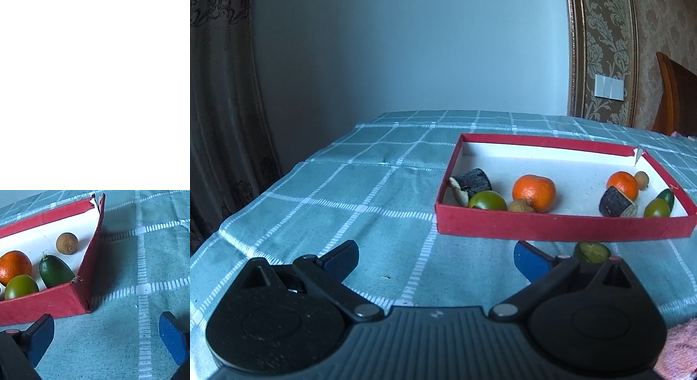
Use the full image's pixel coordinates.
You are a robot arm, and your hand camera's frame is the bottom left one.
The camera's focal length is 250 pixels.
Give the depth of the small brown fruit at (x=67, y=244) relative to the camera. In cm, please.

approximately 28.4 cm

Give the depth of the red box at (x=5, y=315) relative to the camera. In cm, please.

approximately 20.9 cm

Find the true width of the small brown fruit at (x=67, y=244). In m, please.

approximately 0.027 m

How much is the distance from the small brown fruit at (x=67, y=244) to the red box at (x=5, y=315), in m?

approximately 0.113 m

